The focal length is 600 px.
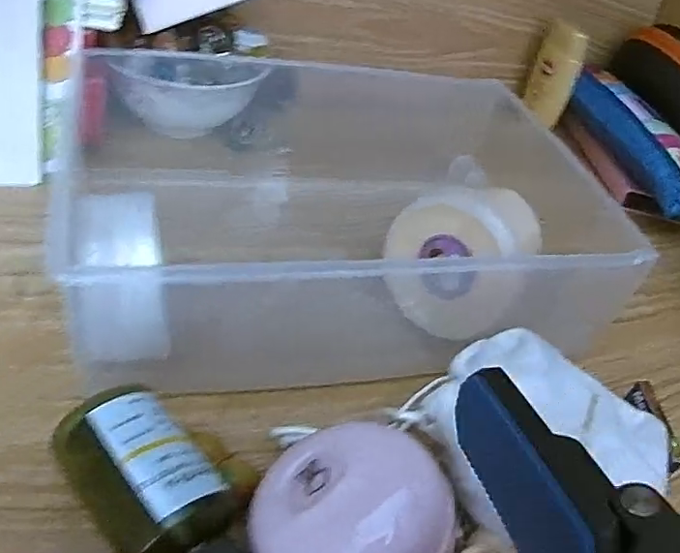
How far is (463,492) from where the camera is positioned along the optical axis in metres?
0.18

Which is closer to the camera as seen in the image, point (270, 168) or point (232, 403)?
point (232, 403)

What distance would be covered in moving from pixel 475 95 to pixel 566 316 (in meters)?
0.15

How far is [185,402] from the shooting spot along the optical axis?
22.6cm

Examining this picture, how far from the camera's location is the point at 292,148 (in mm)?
333

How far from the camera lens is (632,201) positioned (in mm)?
436

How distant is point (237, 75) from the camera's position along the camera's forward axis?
293 millimetres

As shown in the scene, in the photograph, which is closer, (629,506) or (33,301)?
(629,506)

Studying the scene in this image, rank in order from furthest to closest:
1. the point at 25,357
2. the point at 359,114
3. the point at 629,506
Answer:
1. the point at 359,114
2. the point at 25,357
3. the point at 629,506

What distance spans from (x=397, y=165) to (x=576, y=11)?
0.27m

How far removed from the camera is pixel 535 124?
0.32 m

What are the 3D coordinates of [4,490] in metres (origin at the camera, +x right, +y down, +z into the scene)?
(-0.112, 0.078, 0.175)

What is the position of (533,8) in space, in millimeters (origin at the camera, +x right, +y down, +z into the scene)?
(173, -219, 454)

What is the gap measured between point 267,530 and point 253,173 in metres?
0.22

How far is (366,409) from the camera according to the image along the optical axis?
0.25m

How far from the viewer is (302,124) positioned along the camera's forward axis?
32.5 centimetres

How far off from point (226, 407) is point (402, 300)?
0.08 metres

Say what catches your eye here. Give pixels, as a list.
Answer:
- clear bin (349, 339)
